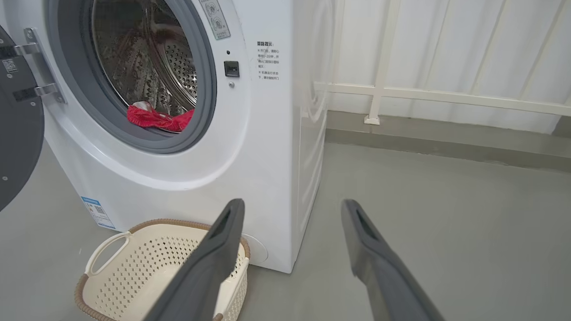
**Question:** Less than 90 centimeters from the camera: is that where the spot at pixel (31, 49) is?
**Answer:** Yep.

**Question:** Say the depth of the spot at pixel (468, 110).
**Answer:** Its depth is about 128.7 centimeters.

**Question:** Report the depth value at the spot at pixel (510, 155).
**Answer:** Somewhere near 104.9 centimeters.

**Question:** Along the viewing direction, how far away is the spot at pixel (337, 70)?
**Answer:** Roughly 127.1 centimeters.

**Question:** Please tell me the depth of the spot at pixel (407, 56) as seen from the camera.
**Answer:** Estimated at 118.0 centimeters.

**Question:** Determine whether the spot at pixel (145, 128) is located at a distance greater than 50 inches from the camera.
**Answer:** Nope.

